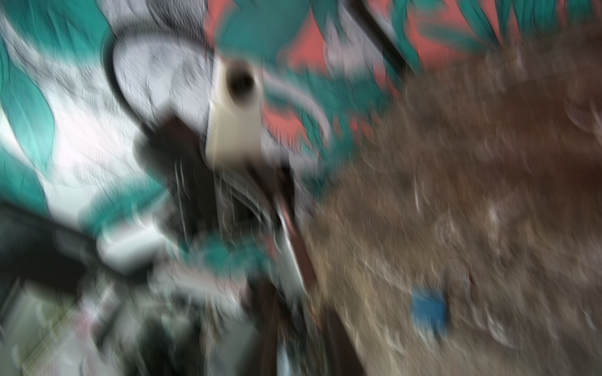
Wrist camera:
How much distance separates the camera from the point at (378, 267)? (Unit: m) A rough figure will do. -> ~0.41 m
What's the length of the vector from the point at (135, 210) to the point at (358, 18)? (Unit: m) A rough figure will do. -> ~0.91 m
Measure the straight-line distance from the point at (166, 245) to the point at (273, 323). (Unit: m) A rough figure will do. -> ~0.31 m
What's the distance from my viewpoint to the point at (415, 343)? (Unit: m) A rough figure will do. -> ~0.30 m
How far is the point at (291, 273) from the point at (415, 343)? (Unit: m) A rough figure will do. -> ~0.31 m
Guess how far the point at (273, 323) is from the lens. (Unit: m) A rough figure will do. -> ~0.08 m
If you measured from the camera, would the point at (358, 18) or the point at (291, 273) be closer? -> the point at (291, 273)
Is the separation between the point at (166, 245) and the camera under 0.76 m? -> yes
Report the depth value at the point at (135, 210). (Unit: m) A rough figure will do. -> ~0.67 m
